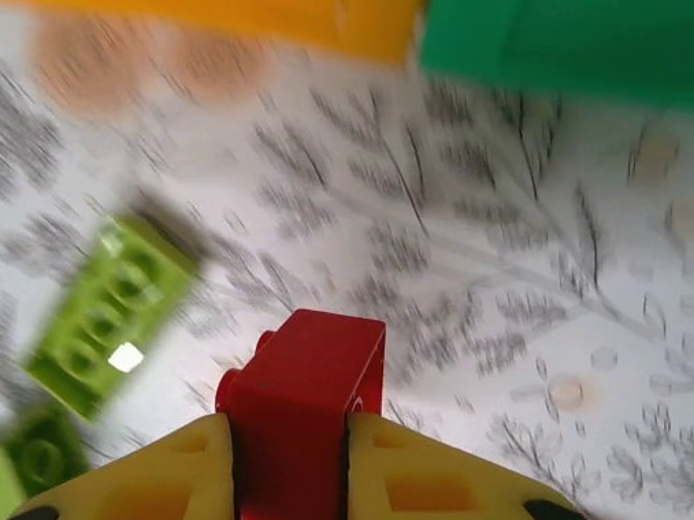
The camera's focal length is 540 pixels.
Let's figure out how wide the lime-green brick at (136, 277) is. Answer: 3.1 centimeters
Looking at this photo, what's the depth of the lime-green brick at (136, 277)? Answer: 16.3 centimeters
